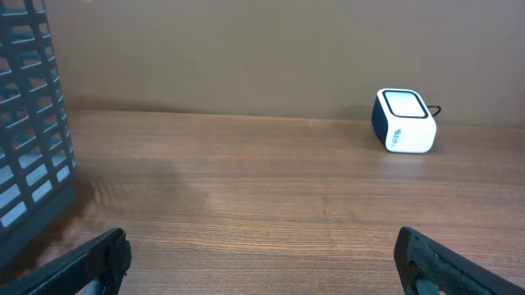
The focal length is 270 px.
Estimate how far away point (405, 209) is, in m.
0.368
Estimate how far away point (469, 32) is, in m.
0.538
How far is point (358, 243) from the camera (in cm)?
31.3
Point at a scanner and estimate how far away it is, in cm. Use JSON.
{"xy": [404, 121], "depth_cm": 47.9}
